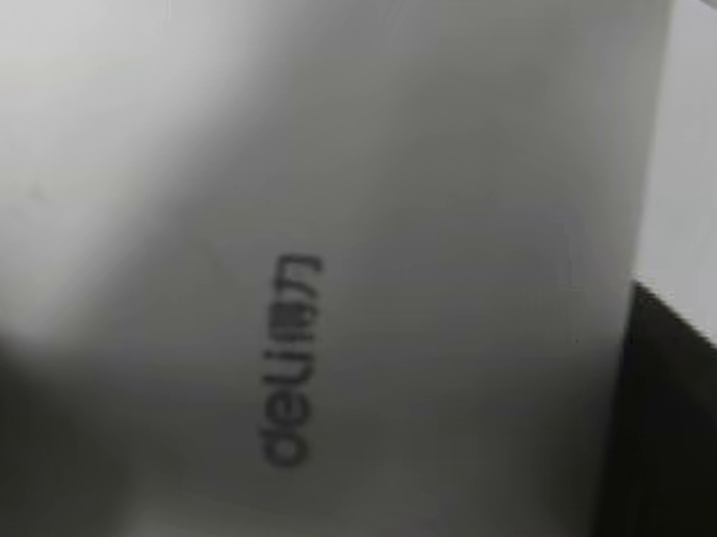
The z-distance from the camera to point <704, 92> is forty centimetres.
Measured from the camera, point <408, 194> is ten centimetres away.
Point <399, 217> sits ten centimetres from the camera.
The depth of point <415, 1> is nine centimetres.
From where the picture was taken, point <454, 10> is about nine centimetres away.
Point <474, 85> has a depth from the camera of nine centimetres.
